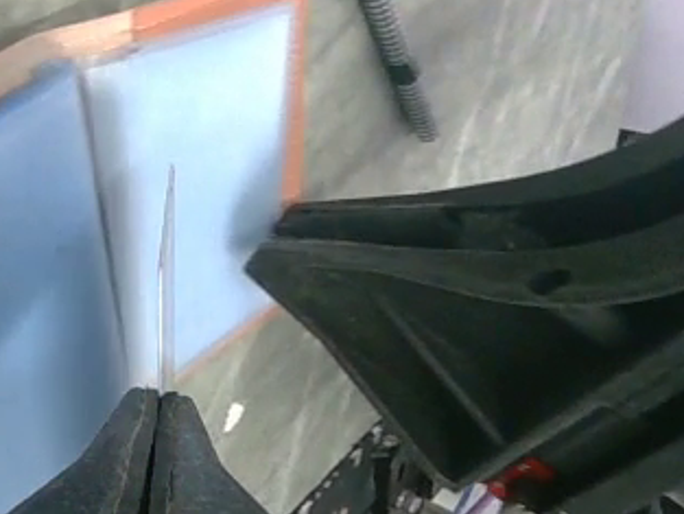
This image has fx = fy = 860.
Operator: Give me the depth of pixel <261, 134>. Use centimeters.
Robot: The depth is 23.1 cm.
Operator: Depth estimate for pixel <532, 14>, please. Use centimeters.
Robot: About 41.3 cm.
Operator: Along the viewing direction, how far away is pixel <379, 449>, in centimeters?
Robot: 39.1 cm.
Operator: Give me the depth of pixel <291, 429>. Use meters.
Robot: 0.319 m or so.
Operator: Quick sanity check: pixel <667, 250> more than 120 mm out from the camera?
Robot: yes
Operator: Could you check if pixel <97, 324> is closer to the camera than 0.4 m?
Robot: yes
